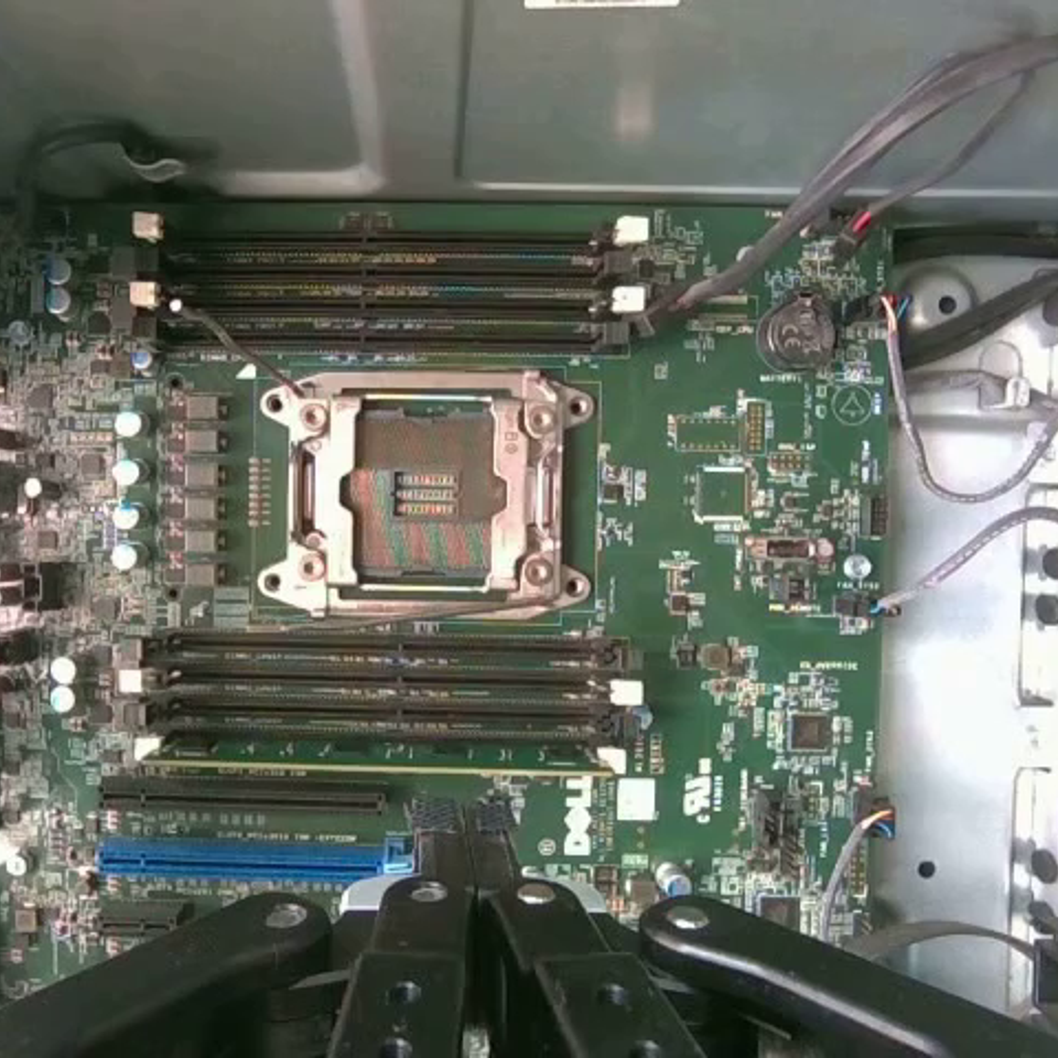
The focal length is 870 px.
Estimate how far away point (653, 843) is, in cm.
27.4
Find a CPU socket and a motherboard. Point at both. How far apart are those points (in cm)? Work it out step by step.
CPU socket: pixel (424, 505), depth: about 27.1 cm
Motherboard: pixel (360, 534), depth: about 27.1 cm
Gap across the image: about 2.2 cm
Depth gap = 27.1 - 27.1 = 0.0 cm
Distance = sqrt(gap across the image^2 + depth gap^2) = sqrt(2.2^2 + 0.0^2) = 2.2 cm
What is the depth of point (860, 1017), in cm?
8.1
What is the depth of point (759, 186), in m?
0.261
